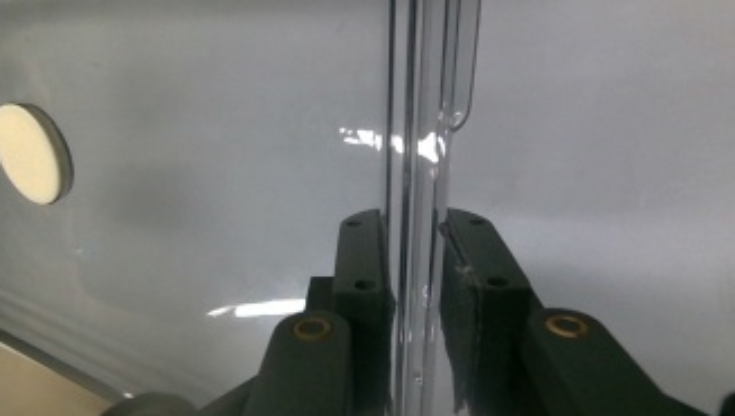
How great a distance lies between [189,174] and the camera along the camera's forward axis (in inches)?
7.78

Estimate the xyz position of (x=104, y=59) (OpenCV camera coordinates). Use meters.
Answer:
(-0.116, -0.065, 0.216)

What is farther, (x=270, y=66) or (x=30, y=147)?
(x=30, y=147)

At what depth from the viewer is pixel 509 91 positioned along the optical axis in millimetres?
139

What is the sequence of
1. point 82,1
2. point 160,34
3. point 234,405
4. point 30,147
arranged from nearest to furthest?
point 234,405 → point 160,34 → point 82,1 → point 30,147

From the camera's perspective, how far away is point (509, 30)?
0.452 feet

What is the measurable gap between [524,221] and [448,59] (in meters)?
0.05

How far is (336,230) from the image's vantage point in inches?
6.56

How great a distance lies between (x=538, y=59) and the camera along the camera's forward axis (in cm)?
13.5

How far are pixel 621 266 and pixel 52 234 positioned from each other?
25.7cm

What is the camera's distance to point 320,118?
0.545ft

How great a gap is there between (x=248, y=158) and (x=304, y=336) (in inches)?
4.96

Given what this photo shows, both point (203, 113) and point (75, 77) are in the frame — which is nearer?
point (203, 113)

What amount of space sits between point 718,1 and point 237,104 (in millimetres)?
148

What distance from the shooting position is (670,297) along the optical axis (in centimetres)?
12.2

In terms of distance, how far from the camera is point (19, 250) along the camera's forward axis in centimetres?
26.7

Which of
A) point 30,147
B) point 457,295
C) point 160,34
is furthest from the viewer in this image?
point 30,147

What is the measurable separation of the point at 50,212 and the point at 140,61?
3.95 inches

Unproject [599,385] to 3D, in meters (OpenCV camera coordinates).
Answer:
(0.027, 0.021, 0.056)

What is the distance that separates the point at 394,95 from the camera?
0.478 feet

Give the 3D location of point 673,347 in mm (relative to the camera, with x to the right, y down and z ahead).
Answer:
(66, 30, 103)

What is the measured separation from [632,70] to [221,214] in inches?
5.77

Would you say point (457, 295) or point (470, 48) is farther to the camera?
point (470, 48)
